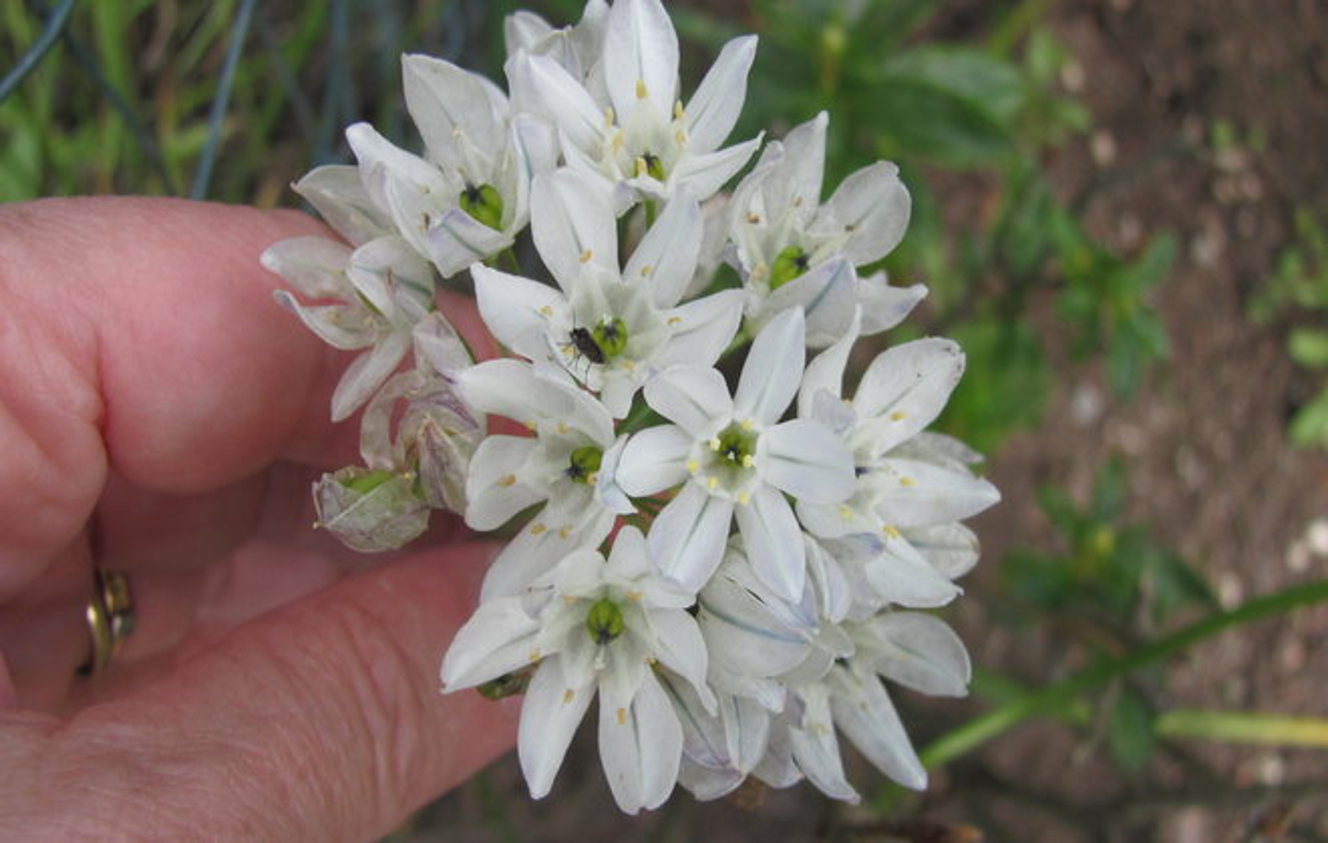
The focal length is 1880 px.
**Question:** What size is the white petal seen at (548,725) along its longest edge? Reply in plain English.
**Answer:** close to 0.011 meters

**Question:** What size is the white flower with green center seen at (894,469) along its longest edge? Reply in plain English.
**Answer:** close to 0.024 meters

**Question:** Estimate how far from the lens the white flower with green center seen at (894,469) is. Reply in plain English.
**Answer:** That's 0.158 meters.

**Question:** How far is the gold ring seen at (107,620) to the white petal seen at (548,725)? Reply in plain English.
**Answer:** About 0.064 meters, straight-line.

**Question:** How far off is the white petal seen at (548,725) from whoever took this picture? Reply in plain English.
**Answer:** About 0.154 meters from the camera.

